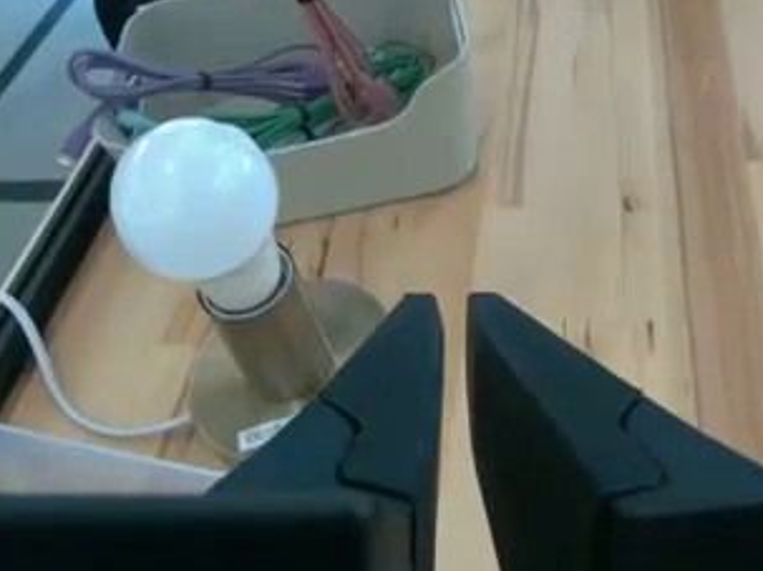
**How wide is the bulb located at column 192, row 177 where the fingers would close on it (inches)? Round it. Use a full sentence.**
The estimated width of the bulb located at column 192, row 177 is 2 inches.

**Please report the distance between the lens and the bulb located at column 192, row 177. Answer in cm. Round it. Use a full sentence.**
In this image, the depth of the bulb located at column 192, row 177 is roughly 27 centimetres.

